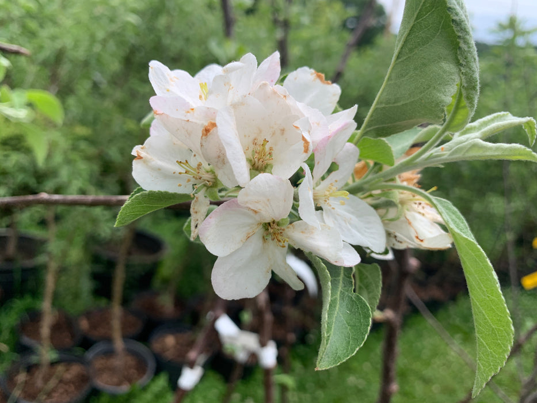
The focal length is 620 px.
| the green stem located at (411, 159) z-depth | 8.9 in |
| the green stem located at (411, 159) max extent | 2.1 in |
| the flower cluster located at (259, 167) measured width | 3.5 in |
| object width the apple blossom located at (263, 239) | 1.6 in |
